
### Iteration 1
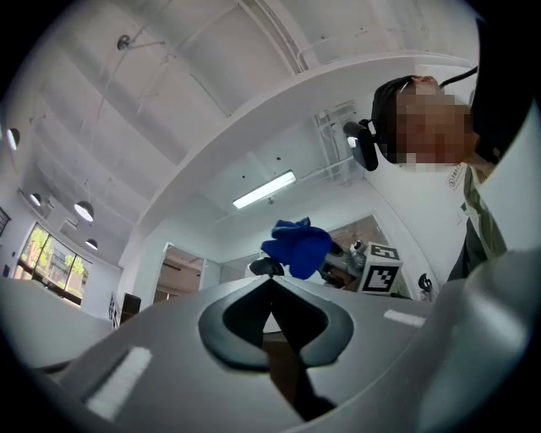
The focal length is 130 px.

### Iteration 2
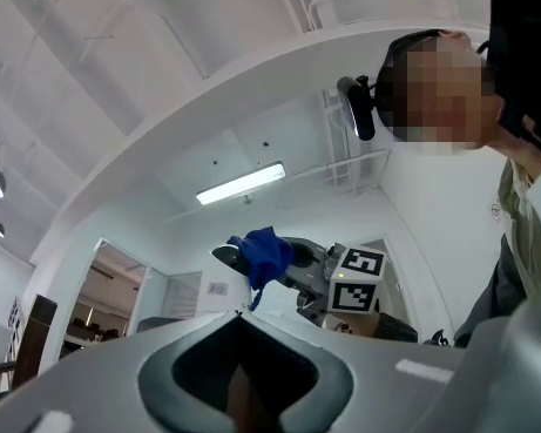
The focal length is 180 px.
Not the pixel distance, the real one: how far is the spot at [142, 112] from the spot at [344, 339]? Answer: 252.4cm
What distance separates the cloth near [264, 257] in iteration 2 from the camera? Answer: 24.5cm
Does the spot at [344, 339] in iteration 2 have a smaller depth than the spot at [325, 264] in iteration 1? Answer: yep
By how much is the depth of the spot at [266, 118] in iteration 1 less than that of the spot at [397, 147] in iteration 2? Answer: 134.6cm
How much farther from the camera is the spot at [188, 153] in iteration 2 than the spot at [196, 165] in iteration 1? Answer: 171.4cm
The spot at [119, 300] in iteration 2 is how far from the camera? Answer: 306.4cm
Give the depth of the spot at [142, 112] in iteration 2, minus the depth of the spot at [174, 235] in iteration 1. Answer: -77.8cm
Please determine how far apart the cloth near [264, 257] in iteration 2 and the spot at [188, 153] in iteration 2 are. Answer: 288.3cm
